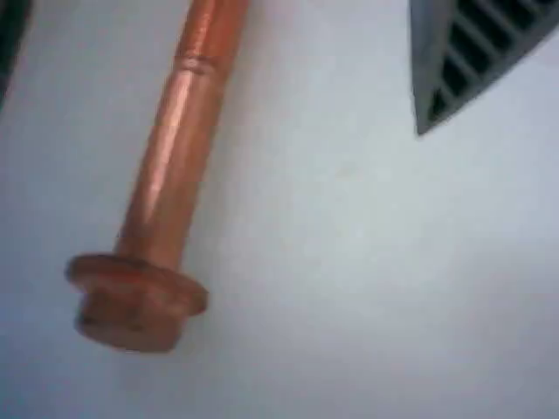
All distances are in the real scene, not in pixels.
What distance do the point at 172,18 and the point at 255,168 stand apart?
5.2cm

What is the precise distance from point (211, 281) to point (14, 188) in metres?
0.076

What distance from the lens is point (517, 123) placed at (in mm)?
130

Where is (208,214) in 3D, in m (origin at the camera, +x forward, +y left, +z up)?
(0.142, 0.022, -0.004)

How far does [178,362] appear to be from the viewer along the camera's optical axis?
171 millimetres

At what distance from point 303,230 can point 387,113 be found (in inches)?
1.94

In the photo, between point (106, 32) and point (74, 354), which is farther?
point (74, 354)

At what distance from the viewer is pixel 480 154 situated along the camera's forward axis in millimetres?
134

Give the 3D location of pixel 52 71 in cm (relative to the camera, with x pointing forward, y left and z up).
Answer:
(12.2, 6.6, 4.1)

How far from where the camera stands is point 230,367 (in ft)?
0.563

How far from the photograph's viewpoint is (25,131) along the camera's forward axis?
5.06 inches

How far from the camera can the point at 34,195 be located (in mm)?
138

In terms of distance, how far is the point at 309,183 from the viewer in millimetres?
137

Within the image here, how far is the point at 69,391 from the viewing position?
0.177 meters

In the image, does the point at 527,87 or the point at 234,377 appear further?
the point at 234,377

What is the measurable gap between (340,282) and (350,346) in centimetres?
3.3

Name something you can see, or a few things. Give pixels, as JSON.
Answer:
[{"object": "copper bolt", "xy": [167, 193]}]
